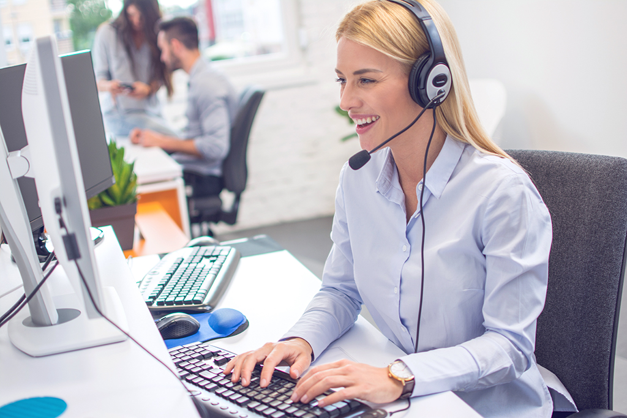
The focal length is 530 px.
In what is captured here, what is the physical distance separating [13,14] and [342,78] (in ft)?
10.1

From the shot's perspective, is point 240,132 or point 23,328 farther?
point 240,132

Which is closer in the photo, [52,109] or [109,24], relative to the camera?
[52,109]

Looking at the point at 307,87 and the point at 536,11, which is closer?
the point at 536,11

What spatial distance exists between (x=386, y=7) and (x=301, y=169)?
2885 mm

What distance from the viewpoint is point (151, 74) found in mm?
3242

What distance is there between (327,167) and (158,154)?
1.54 meters

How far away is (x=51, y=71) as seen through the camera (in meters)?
0.54

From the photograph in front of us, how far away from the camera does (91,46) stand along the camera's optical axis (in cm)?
334

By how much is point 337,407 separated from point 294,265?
598 mm

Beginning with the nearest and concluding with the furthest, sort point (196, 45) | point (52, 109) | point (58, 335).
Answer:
1. point (52, 109)
2. point (58, 335)
3. point (196, 45)

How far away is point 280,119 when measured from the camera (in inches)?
143

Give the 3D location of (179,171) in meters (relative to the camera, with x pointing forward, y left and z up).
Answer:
(2.14, 0.54, 0.15)

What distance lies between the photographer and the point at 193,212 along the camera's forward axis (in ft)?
8.73

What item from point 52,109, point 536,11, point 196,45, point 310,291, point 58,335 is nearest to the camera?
point 52,109

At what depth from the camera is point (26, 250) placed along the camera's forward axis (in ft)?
2.38

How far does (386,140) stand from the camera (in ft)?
3.00

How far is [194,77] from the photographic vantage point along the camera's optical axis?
2898 millimetres

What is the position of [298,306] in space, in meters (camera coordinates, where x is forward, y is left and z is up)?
(1.02, 0.03, -0.19)

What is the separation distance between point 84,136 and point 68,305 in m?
0.46

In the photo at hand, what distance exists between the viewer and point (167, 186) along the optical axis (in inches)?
83.5

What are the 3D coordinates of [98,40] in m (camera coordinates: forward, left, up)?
(3.16, 1.29, 1.01)

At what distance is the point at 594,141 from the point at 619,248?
4.97 feet
